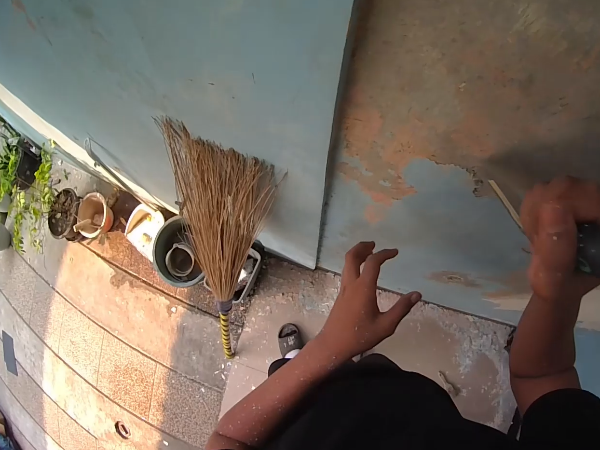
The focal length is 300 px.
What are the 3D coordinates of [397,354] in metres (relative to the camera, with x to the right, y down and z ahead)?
(0.475, 0.675, 1.364)

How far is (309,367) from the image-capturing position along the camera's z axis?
0.35 m

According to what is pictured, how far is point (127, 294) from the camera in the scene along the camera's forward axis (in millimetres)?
1453

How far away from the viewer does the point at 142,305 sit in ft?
4.67

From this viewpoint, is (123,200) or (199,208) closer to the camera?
(199,208)

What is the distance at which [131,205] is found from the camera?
1616 millimetres

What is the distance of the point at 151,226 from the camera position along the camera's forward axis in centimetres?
153.9

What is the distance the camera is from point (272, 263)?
1.49 m

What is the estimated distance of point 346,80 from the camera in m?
0.26

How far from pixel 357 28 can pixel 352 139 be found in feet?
0.54

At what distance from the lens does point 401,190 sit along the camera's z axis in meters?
0.42

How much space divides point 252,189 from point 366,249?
230 millimetres

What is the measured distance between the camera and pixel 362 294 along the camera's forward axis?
352 mm

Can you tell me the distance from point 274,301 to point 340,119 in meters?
1.24

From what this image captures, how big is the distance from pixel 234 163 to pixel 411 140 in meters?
0.29

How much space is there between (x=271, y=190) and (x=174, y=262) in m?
1.06

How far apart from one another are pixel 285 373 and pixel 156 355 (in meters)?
1.39

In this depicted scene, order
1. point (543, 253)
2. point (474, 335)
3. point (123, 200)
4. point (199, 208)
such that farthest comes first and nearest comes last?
point (123, 200)
point (474, 335)
point (199, 208)
point (543, 253)

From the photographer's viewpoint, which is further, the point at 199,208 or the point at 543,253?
the point at 199,208

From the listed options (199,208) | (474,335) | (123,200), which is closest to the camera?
(199,208)

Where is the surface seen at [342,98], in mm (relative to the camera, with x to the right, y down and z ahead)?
(39, -130, 284)

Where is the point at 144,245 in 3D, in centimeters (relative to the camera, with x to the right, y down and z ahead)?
(-89.9, 11.3, 152.7)

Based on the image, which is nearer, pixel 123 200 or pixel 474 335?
pixel 474 335
